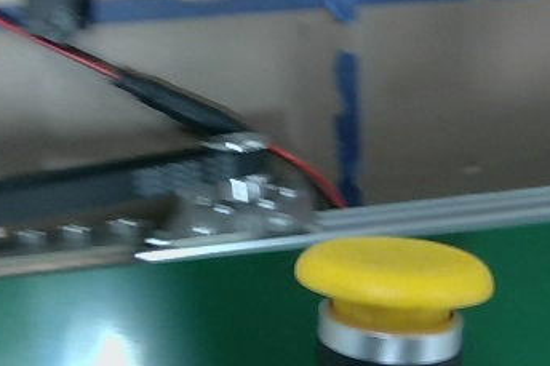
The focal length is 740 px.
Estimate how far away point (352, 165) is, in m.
0.312
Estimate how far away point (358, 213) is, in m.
0.262
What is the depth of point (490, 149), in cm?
31.5
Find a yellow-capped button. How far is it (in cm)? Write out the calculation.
Location: (386, 283)
Edge pixels: (302, 284), (493, 284)
Size in the image = 493 − 302 = 191 px
Real size ≈ 3.9 cm
Depth = focal length × real size / size in the image = 740 × 3.9 / 191 = 15.1 cm
